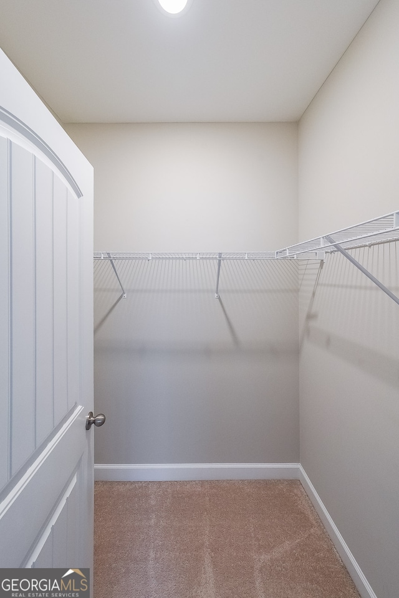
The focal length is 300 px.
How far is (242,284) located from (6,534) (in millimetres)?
1822

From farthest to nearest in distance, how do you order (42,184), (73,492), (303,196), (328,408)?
(303,196) > (328,408) > (73,492) > (42,184)

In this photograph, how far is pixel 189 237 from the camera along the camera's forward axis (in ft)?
7.11

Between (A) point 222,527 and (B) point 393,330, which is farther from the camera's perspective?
(A) point 222,527

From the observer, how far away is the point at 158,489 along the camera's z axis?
207cm

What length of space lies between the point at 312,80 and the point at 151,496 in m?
2.76

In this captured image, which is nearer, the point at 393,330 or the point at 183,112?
the point at 393,330

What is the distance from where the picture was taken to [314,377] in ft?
6.36

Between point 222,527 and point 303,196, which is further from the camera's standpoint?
point 303,196

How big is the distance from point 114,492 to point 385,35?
286 centimetres

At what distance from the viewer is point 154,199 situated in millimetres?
2158

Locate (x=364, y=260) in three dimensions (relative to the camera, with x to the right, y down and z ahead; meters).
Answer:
(0.76, -0.18, 1.38)

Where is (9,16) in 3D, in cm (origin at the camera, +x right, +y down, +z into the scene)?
(-82, -122, 129)

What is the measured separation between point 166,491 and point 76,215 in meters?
1.90

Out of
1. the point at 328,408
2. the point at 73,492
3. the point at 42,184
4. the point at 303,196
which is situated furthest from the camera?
the point at 303,196

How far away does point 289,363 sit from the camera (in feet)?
7.22

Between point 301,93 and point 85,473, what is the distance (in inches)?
90.4

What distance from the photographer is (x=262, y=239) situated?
2.18 m

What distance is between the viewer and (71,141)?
41.4 inches

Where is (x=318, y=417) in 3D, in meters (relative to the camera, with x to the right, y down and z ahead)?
(0.74, 0.74, 1.88)

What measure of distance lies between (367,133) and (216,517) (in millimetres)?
2215

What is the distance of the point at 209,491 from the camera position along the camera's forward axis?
2049 millimetres

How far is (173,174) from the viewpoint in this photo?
2.15 metres
